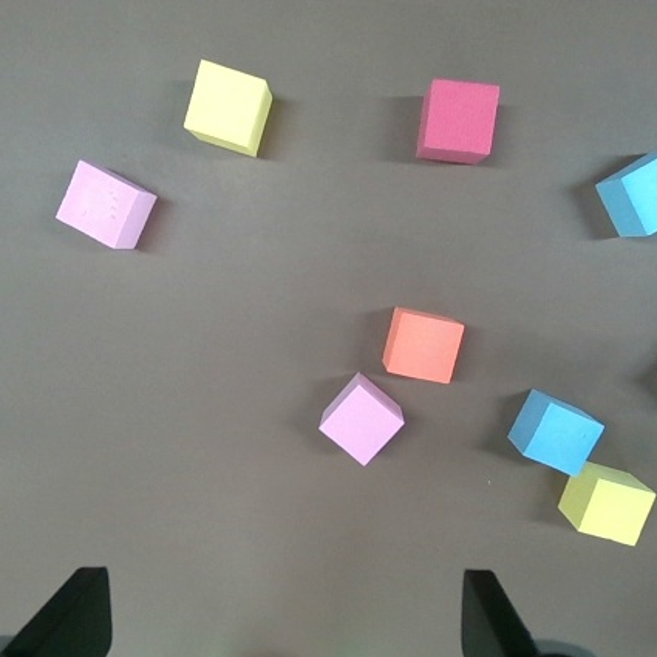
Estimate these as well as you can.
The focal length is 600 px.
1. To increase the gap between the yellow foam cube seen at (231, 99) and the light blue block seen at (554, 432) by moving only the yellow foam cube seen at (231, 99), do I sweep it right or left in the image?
left
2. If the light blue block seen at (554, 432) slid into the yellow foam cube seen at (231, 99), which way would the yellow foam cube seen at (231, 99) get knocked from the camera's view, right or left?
left
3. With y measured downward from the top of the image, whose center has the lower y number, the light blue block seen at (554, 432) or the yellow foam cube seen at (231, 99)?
the yellow foam cube
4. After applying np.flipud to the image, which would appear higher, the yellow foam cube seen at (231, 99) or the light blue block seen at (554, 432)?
the light blue block
